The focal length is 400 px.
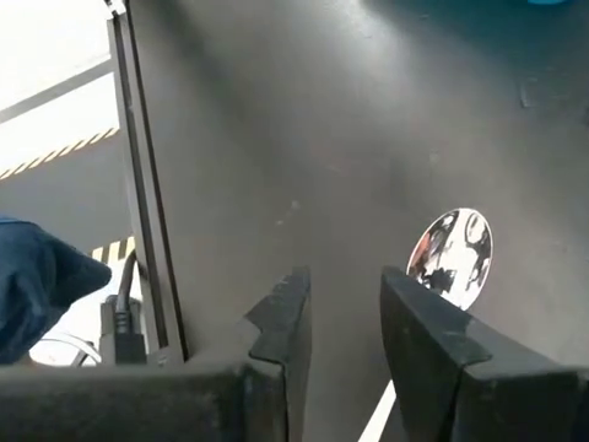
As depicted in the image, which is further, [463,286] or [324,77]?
[324,77]

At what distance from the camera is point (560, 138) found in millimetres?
199

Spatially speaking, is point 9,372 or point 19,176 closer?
point 9,372

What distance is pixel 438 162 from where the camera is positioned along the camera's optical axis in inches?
8.46

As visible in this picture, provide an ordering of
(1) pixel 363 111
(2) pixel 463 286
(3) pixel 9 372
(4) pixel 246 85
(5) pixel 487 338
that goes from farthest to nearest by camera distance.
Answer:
(4) pixel 246 85 > (1) pixel 363 111 > (2) pixel 463 286 > (5) pixel 487 338 > (3) pixel 9 372

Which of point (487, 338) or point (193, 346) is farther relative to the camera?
point (193, 346)

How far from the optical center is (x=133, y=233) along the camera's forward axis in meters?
0.26

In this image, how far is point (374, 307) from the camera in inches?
7.92

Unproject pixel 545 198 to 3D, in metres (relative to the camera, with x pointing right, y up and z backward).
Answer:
(0.127, 0.011, -0.193)

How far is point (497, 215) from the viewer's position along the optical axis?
7.77 inches

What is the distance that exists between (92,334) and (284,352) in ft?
0.75

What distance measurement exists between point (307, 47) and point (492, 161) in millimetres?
143

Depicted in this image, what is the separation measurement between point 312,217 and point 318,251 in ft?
0.07

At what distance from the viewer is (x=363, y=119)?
0.24 m

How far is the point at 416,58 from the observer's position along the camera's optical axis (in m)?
0.24

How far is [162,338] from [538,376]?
0.21 meters

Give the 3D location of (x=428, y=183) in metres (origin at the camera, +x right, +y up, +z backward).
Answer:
(0.074, 0.020, -0.213)

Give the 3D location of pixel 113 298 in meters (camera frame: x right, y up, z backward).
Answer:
(-0.095, -0.041, -0.212)

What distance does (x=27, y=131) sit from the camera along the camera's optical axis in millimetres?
323

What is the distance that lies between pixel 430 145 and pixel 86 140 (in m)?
0.25

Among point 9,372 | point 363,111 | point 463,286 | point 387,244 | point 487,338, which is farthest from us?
point 363,111

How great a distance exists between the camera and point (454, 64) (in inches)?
9.07

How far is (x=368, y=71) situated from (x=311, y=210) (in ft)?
0.32
